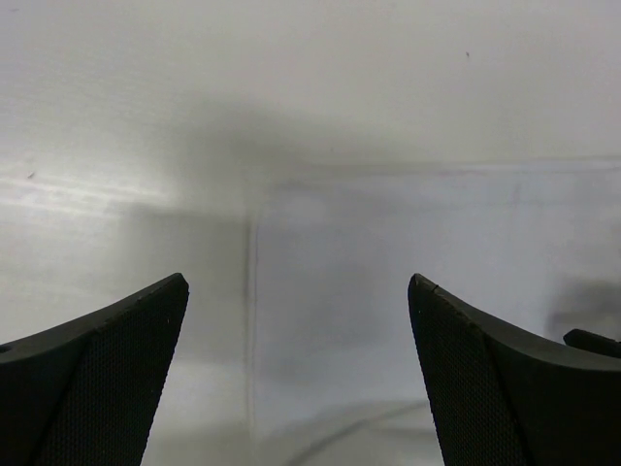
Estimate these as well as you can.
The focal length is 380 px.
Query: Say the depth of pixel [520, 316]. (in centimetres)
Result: 26.1cm
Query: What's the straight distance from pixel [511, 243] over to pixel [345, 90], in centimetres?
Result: 14.9cm
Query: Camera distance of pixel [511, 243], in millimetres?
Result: 252mm
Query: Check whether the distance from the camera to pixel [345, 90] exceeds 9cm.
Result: yes
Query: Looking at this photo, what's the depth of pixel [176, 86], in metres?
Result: 0.184m
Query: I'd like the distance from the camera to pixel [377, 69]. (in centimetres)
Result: 21.2cm
